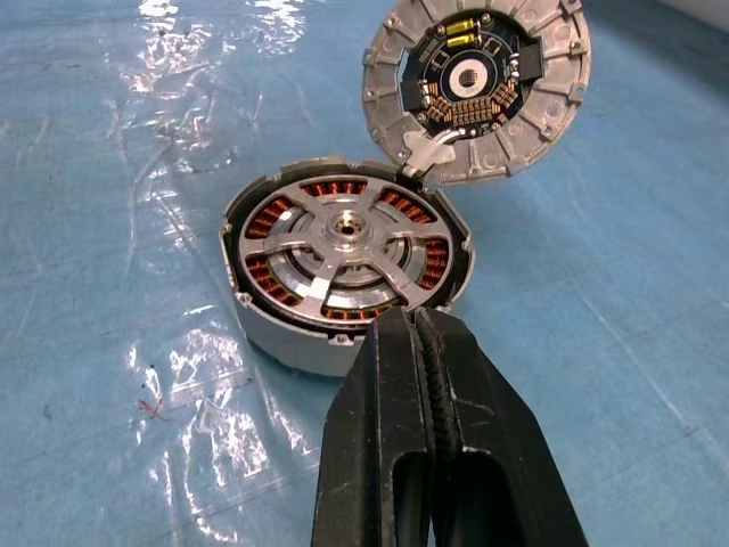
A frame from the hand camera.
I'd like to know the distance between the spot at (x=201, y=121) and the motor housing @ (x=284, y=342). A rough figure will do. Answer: approximately 18 cm
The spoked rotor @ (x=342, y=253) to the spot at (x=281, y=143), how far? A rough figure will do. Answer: approximately 13 cm
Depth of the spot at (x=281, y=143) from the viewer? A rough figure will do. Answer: approximately 26 cm
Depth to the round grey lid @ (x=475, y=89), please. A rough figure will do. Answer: approximately 18 cm
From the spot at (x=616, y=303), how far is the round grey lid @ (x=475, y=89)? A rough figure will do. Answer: approximately 11 cm
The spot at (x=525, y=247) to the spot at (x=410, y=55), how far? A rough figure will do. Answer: approximately 10 cm
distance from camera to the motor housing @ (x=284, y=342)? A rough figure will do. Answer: approximately 15 cm
